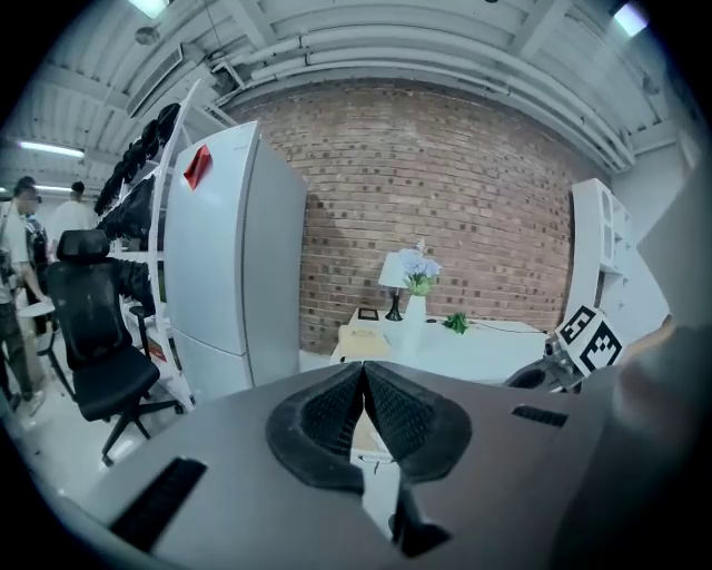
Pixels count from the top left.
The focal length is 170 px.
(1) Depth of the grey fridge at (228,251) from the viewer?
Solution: Around 47.0 centimetres.
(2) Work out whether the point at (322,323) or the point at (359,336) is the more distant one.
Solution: Farther: the point at (322,323)
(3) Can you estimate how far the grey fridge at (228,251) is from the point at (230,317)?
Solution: My estimate is 23.2 centimetres.
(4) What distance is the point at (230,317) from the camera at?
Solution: Somewhere near 50.3 centimetres.
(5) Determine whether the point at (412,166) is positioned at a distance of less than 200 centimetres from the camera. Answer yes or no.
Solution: yes
